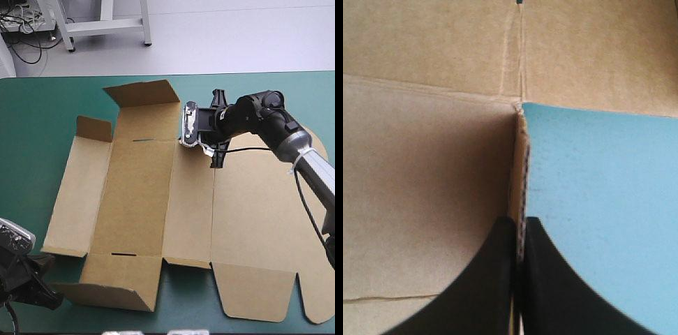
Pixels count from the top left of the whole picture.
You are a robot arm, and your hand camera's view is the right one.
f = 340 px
**Question:** Could you tell me how far apart the spot at pixel column 649, row 307 and the spot at pixel column 677, row 308 really are? Use millimeters.
**Answer:** 46 mm

**Question:** Could you tell me how far apart the spot at pixel column 554, row 202 and the spot at pixel column 574, row 230 really are? Use millimeters.
**Answer:** 33 mm

**Question:** Could you tell me how far apart the spot at pixel column 604, row 145 and the spot at pixel column 656, row 325 really are? Use millimeters.
**Answer:** 199 mm

**Question:** For this image, determine the depth of the spot at pixel column 490, row 290. Use millimeters.
**Answer:** 77 mm

**Question:** Tell me the distance from the camera to the spot at pixel column 554, row 202. Use millimeters.
**Answer:** 313 mm

**Question:** Nearer to camera: the spot at pixel column 574, row 230, or the spot at pixel column 677, row 308?
**Answer:** The spot at pixel column 574, row 230

